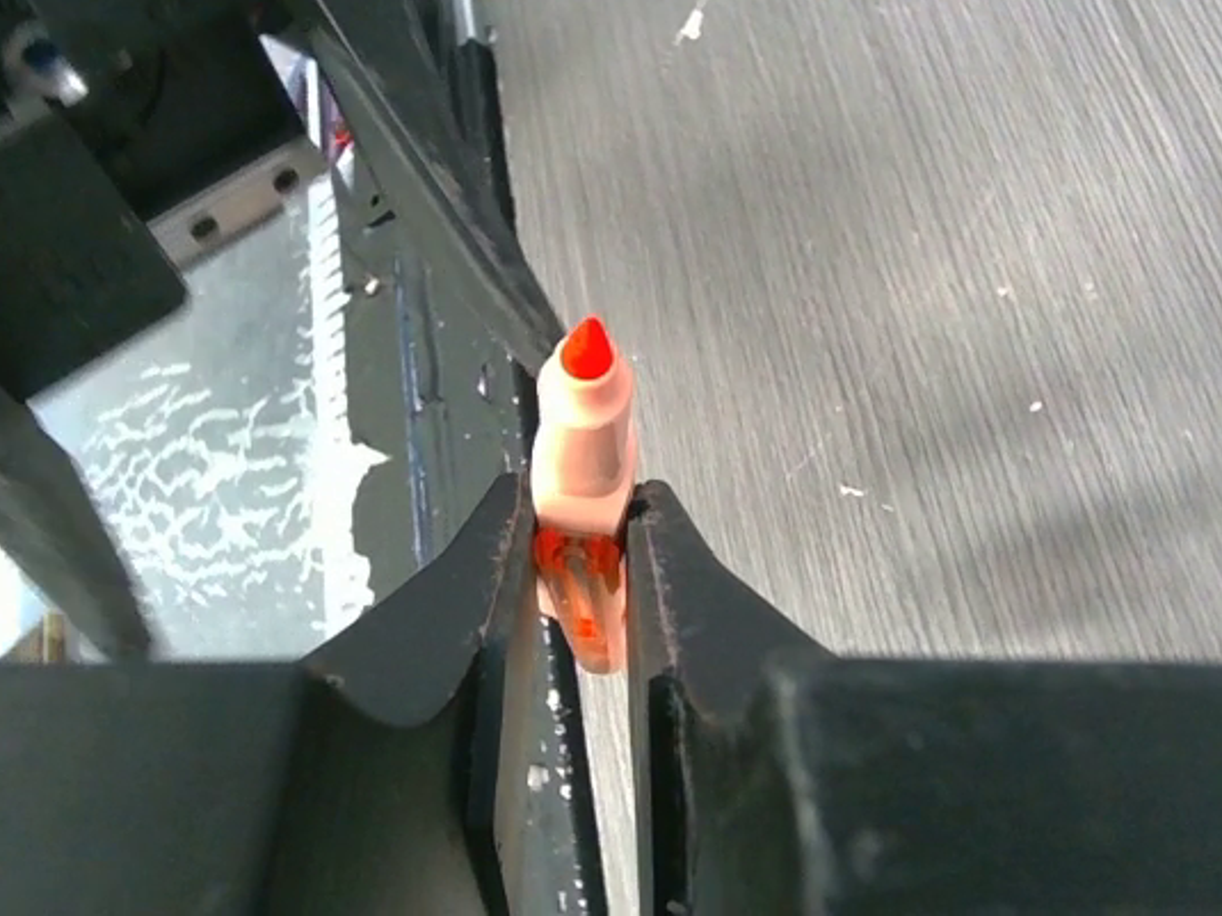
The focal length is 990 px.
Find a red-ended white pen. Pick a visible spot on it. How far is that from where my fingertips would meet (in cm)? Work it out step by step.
Where the fingertips would meet: pixel (578, 500), depth ≈ 14.9 cm
Red-ended white pen: pixel (585, 384), depth ≈ 10.3 cm
Forward = object depth − fingertip depth = 10.3 − 14.9 = -4.6 cm
Right of the fingertips ≈ 0.2 cm
Down from the fingertips ≈ -1.8 cm
Distance = √(forward² + right² + down²) = √((-4.6)² + 0.2² + (-1.8)²) = 4.9 cm
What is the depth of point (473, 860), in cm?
6.8
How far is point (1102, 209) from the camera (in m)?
0.263
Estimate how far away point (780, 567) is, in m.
0.302
